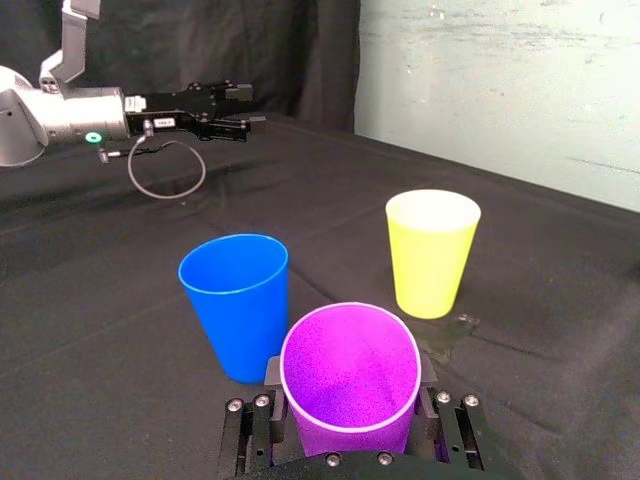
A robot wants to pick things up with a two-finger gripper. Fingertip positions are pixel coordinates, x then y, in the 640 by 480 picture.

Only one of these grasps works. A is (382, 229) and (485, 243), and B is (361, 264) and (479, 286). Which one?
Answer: A

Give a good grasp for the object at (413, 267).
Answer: [[371, 240], [490, 250]]

